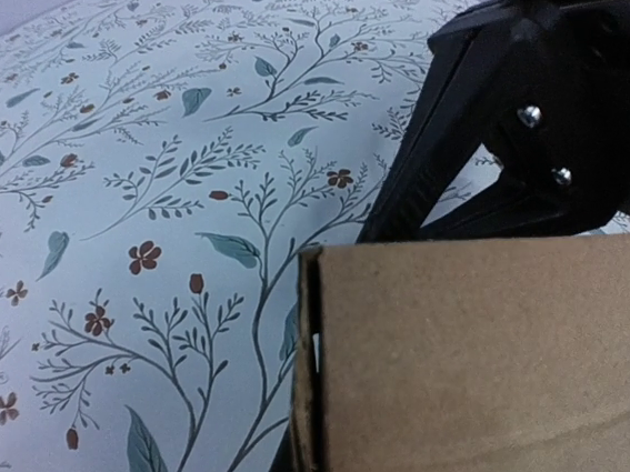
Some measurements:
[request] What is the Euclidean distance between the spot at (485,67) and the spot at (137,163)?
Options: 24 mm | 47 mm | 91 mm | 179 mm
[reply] 179 mm
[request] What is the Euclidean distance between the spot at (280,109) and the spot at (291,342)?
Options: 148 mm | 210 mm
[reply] 148 mm
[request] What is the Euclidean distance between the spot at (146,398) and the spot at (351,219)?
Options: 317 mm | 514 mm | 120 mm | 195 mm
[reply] 120 mm
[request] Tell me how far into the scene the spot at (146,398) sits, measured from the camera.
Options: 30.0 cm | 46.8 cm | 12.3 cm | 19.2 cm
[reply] 12.3 cm
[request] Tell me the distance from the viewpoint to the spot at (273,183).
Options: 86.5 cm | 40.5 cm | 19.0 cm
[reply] 19.0 cm
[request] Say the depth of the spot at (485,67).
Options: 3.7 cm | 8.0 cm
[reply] 8.0 cm
